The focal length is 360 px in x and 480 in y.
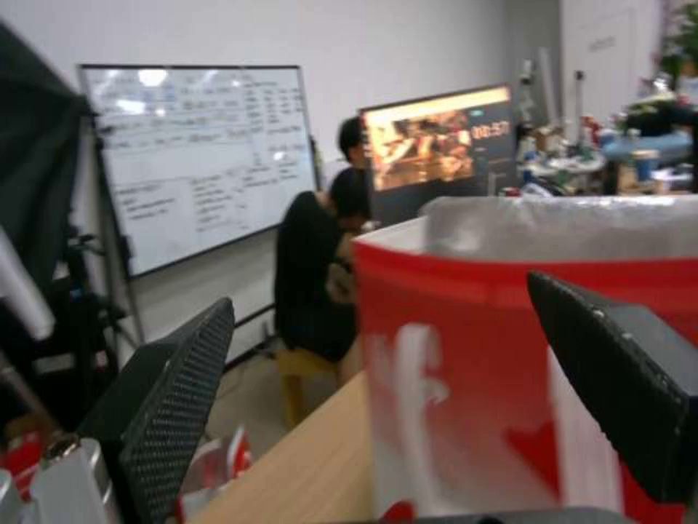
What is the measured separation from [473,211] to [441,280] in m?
0.26

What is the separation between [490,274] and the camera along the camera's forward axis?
0.731ft

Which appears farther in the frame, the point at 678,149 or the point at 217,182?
the point at 217,182

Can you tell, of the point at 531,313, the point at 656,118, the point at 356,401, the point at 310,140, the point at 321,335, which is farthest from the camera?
the point at 310,140

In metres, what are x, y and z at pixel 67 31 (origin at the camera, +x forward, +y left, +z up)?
(1.973, 1.577, 0.987)

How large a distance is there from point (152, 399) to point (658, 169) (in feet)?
7.88

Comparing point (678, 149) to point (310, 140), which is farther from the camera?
point (310, 140)

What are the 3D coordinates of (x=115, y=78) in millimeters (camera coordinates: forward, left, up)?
(2020, 1341, 809)

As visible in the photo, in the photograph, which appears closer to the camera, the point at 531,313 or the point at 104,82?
the point at 531,313

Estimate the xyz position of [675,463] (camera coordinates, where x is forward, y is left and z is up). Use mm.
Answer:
(68, -63, -29)

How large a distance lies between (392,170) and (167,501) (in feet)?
4.57

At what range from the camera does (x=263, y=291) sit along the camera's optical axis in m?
2.94

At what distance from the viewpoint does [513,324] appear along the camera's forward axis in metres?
0.22

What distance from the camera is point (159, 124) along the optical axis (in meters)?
2.19

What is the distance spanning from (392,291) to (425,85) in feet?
14.81

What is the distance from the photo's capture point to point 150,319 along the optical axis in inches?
91.26

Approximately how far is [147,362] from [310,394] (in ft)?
7.23

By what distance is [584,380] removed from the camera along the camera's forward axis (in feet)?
0.30

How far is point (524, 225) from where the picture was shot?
440 mm

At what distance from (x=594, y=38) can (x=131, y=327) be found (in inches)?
245.49

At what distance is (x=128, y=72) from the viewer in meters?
2.07

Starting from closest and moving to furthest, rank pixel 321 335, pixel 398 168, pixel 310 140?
1. pixel 398 168
2. pixel 321 335
3. pixel 310 140

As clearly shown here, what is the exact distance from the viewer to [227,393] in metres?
2.47
